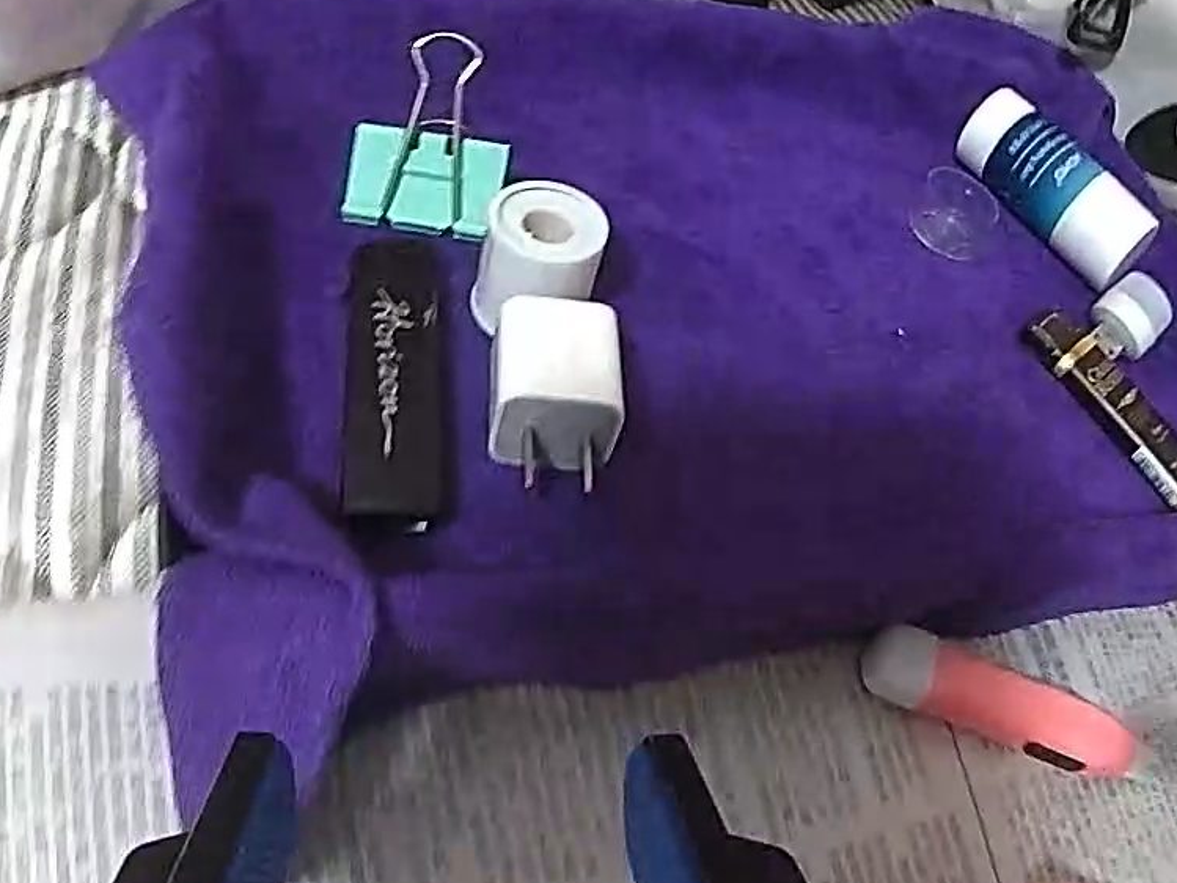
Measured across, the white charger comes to 2.7cm.
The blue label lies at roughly 27.4cm from the camera.
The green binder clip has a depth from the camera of 24.7cm.
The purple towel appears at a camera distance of 23.1cm.
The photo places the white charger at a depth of 20.2cm.
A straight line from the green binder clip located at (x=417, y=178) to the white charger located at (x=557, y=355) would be 7.9cm long.
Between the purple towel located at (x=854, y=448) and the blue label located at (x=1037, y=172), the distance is 14.8cm.
